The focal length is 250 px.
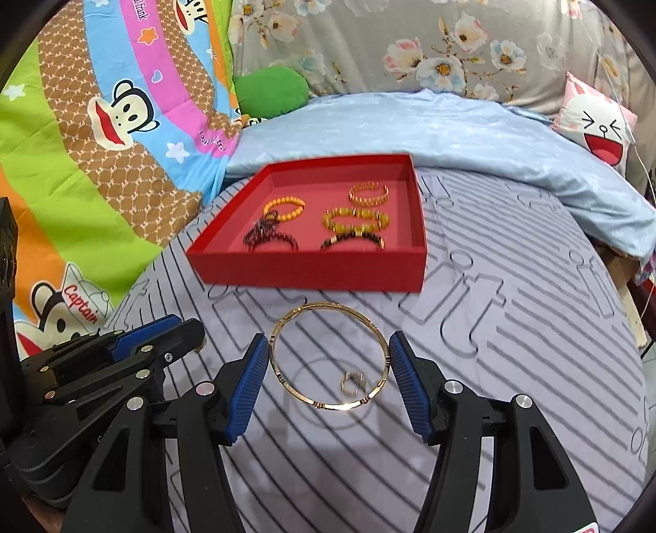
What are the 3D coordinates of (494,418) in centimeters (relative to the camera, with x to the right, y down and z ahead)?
(5.5, 4.7, 6.1)

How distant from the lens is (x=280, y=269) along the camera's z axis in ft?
0.74

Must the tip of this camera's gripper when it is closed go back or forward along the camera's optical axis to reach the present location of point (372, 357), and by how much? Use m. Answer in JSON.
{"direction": "forward", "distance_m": 0.057}

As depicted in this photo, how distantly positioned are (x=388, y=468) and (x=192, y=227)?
16.91 inches

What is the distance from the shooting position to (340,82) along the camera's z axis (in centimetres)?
91.3

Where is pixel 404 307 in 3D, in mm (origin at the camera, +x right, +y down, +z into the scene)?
(64, 27, 211)

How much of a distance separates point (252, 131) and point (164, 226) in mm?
497

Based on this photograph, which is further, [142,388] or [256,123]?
[256,123]

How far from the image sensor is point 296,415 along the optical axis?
162mm

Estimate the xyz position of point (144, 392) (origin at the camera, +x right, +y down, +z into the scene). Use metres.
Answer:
(-0.067, 0.042, 0.066)

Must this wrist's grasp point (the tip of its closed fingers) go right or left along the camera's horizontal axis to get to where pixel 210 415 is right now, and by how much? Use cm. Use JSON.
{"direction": "left", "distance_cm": 3.9}

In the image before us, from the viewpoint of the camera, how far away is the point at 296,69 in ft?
2.92

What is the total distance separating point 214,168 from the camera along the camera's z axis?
0.49 m

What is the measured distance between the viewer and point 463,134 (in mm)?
460

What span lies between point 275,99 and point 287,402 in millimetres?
1084

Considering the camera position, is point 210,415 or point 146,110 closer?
point 210,415

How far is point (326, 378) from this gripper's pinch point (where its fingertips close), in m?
0.06

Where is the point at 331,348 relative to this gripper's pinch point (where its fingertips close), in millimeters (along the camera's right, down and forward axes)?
(0, 21, 68)

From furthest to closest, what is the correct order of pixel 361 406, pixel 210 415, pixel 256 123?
pixel 256 123 > pixel 361 406 > pixel 210 415

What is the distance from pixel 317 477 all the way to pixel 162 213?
503 mm

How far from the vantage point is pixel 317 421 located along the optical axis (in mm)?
157

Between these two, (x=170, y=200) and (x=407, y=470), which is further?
(x=170, y=200)

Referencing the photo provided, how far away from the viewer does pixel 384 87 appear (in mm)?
895

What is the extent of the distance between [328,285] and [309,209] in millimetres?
160

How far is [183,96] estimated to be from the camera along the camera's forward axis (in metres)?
0.48

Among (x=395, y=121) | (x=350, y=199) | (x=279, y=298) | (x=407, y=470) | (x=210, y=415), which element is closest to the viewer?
(x=210, y=415)

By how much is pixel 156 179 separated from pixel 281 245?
1.152ft
